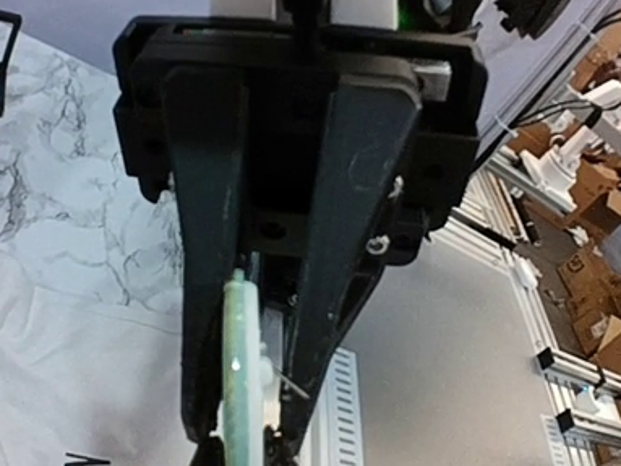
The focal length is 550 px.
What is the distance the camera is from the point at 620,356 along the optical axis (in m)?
2.49

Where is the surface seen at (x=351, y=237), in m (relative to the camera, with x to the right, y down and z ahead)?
(0.008, 0.001, 0.106)

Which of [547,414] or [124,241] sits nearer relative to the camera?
[124,241]

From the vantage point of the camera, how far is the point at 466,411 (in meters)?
0.61

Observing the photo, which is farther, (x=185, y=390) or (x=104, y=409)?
(x=104, y=409)

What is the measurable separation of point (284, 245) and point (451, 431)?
49.4cm

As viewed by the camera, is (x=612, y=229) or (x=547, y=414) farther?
(x=612, y=229)

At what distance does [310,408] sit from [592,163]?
14.121 feet

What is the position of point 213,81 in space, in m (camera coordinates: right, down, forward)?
(-0.022, -0.034, 0.120)

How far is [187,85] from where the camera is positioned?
0.12 meters

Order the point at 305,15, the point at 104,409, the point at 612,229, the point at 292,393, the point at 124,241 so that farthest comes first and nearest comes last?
the point at 612,229
the point at 124,241
the point at 104,409
the point at 305,15
the point at 292,393

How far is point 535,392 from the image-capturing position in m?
0.73

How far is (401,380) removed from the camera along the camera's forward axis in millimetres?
586

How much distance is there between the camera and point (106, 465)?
328mm

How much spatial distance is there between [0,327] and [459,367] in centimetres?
52.7

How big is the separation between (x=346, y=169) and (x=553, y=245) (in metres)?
3.98

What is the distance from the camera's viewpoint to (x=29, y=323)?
0.36 metres

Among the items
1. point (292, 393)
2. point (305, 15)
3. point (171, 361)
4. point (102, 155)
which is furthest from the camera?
point (102, 155)

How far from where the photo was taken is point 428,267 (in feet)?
2.56

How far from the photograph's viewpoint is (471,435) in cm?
59.2

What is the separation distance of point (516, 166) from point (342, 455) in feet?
3.39

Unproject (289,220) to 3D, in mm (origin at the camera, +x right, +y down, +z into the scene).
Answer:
(-6, -4, 159)

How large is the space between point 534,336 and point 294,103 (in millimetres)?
815
